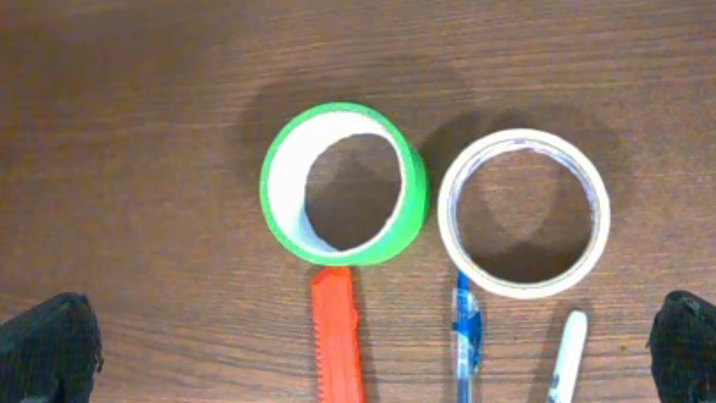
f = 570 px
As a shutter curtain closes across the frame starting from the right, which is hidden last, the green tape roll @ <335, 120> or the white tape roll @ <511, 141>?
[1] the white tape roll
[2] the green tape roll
[2] the green tape roll

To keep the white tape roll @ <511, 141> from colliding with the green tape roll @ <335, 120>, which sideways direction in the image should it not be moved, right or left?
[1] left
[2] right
[1] left

